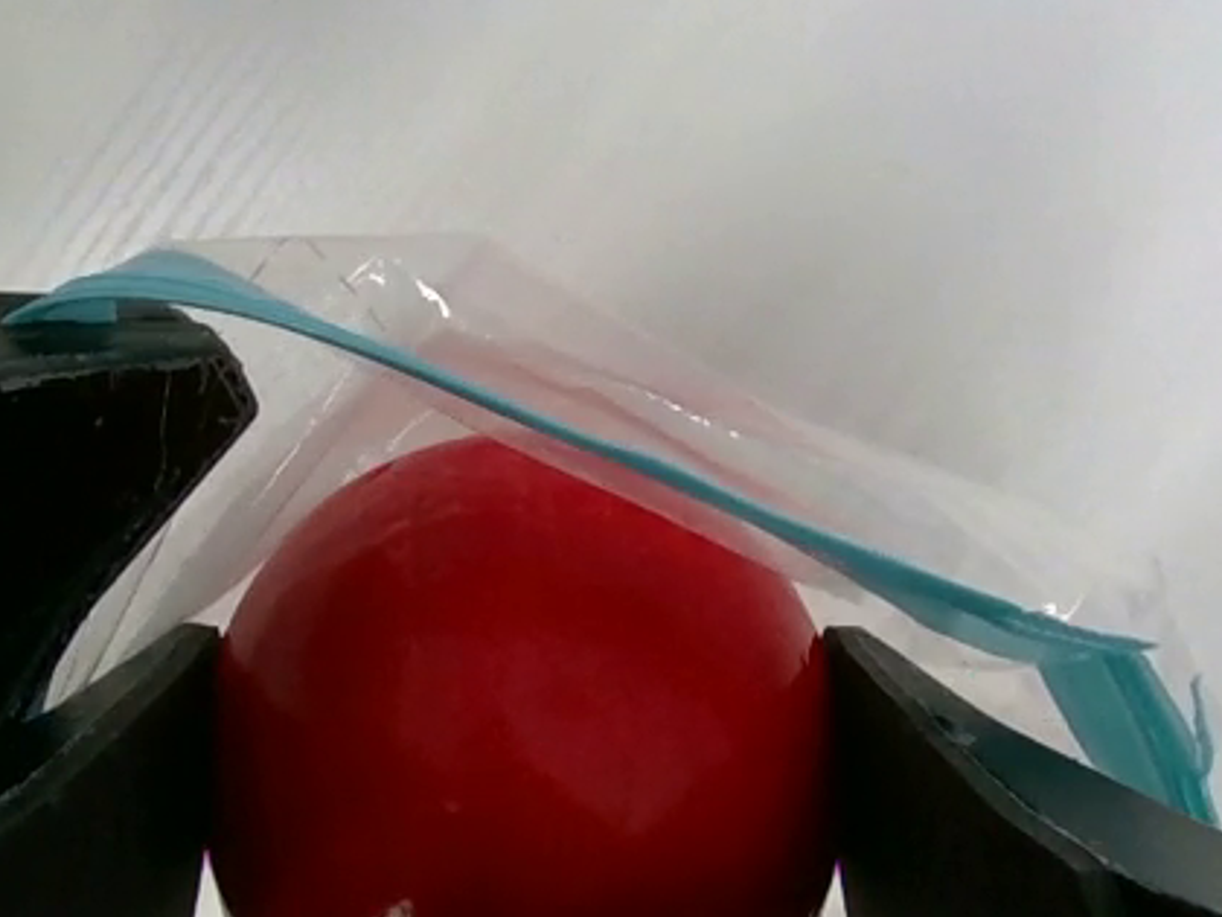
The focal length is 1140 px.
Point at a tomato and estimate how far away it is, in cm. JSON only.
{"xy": [528, 834], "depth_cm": 10.4}
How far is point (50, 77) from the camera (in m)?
0.26
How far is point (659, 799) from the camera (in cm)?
10.7
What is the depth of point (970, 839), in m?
0.10
